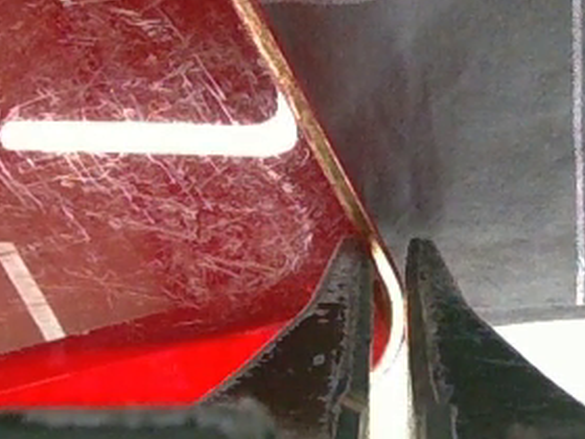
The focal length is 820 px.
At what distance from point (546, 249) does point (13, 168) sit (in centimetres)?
9.8

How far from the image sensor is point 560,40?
121 millimetres

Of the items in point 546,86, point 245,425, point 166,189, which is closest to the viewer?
point 245,425

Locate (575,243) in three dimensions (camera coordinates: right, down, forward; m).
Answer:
(0.053, 0.005, 0.149)

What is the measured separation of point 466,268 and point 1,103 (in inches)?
3.50

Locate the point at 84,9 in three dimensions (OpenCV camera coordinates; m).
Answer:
(-0.031, -0.032, 0.127)

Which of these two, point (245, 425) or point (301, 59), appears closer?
point (245, 425)

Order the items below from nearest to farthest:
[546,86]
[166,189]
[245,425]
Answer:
[245,425] → [546,86] → [166,189]

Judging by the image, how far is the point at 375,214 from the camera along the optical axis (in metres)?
0.148

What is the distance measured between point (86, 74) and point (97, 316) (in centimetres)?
5.7

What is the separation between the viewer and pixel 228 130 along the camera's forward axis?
0.457ft

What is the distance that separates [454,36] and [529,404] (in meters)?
0.066

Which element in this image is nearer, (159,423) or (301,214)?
(159,423)

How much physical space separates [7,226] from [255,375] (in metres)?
0.087

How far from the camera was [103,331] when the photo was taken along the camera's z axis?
0.175 m

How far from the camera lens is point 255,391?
0.276 ft

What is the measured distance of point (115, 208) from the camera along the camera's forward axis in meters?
0.153

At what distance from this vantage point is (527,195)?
14.4cm

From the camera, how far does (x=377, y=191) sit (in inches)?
5.71

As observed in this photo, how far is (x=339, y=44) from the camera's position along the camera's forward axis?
0.127 metres

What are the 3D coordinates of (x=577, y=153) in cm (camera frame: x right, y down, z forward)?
(4.9, -1.1, 13.6)

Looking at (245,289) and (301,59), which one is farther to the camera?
(245,289)

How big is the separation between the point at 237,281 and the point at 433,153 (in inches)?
1.85
